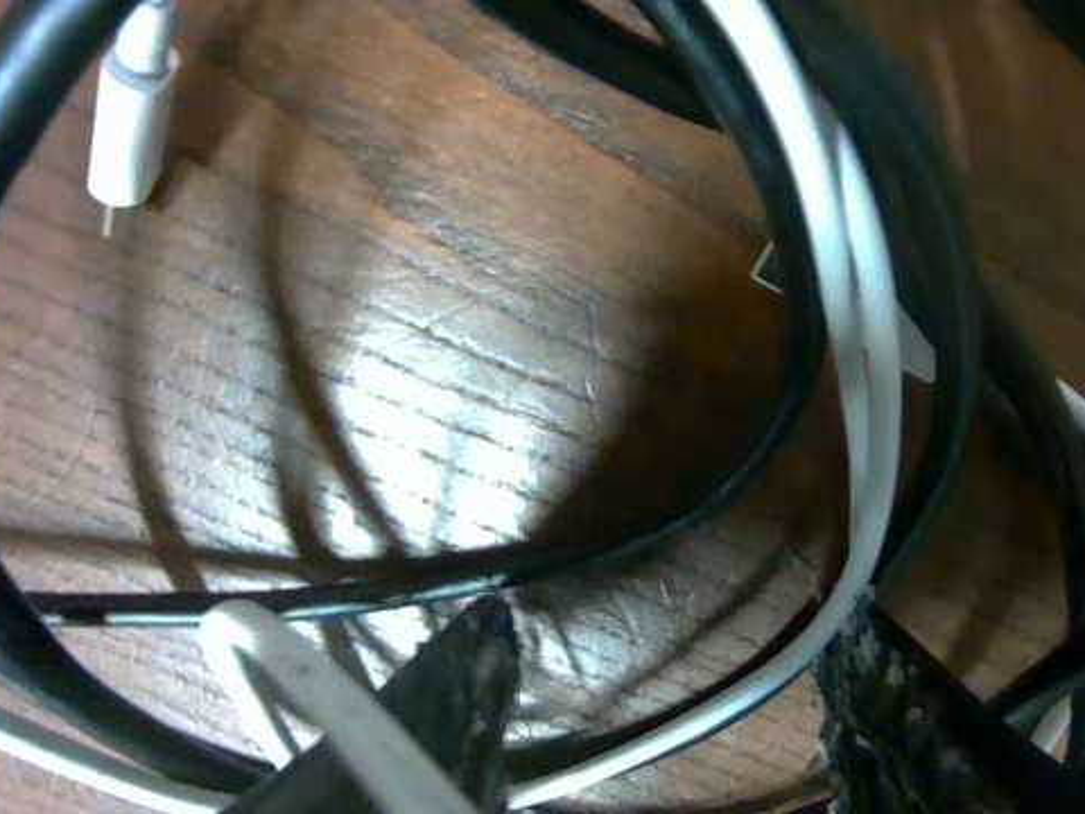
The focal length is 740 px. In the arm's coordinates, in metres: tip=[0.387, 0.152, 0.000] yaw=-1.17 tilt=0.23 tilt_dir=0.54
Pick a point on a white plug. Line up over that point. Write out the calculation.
White plug: at (143, 59)
Going straight down, the gripper lands at: (652, 631)
Error right in the image ≈ -0.059 m
Error up in the image ≈ 0.075 m
Image right, in the arm's axes = (cos(yaw), sin(yaw)) = (cos(-1.17), sin(-1.17)) = (0.390, -0.921)
Image up, in the arm's axes = (-sin(yaw), cos(yaw)) = (0.921, 0.390)
Move = error right * image right + error up * image up = -0.059 * (0.390, -0.921) + 0.075 * (0.921, 0.390) = (0.046, 0.084) m
Goal = tip + move = (0.387, 0.152) + (0.046, 0.084) = (0.433, 0.236) m
Length of the move = sqrt(0.046^2 + 0.084^2) = 0.096 m
Lined up to begin with (within 0.02 m)? 0.096 >= 0.02, so no
